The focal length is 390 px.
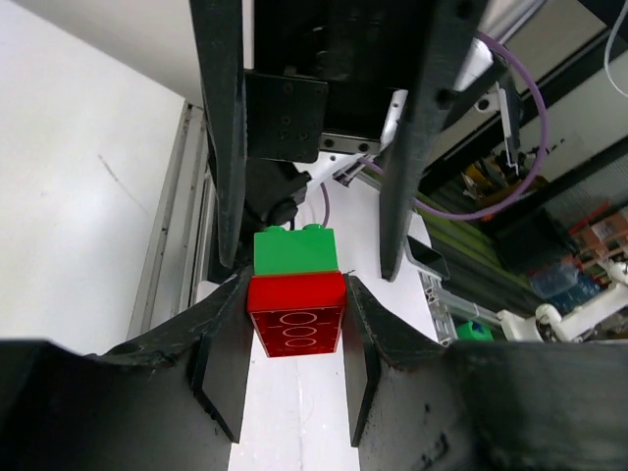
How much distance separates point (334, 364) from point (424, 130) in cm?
45.7

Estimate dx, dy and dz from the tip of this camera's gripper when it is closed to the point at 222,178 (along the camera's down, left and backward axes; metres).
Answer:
(-0.041, 0.031, -0.006)

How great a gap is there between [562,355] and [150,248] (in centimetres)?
48.5

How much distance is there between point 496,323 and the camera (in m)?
0.933

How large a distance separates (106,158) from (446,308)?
2.308 ft

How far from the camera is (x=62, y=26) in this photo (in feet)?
1.881

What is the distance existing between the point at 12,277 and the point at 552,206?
455.7 centimetres

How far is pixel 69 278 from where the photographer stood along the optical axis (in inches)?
15.04

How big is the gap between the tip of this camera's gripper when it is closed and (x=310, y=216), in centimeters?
55.9

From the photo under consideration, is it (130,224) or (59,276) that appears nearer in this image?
(59,276)

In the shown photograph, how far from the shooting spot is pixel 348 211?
2.676 feet

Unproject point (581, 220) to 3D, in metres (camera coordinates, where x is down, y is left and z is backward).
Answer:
(-0.201, -2.863, -4.084)

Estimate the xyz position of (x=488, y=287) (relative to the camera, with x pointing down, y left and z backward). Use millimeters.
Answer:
(431, -1566, -3451)

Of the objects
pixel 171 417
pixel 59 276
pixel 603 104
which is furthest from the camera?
pixel 603 104

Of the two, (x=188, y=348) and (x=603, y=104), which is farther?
(x=603, y=104)

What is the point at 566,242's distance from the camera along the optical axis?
384.1cm

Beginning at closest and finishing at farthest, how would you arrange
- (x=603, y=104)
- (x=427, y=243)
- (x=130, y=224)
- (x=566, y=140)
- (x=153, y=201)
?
(x=130, y=224) < (x=153, y=201) < (x=427, y=243) < (x=603, y=104) < (x=566, y=140)

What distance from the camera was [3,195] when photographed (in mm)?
383

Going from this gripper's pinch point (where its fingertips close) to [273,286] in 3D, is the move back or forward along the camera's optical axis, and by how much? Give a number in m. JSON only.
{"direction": "back", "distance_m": 0.018}

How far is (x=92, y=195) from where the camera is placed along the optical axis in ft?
1.469

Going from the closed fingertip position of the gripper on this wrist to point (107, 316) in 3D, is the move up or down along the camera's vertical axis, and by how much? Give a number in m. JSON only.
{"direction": "down", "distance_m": 0.062}

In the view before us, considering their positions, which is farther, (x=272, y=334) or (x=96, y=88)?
(x=96, y=88)

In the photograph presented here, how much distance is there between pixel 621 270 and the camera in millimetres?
868

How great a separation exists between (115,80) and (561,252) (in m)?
4.359

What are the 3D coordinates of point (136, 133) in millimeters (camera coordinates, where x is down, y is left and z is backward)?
(-150, 253, -546)

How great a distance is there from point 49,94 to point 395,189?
0.516m

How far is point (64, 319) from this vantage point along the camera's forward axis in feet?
1.180
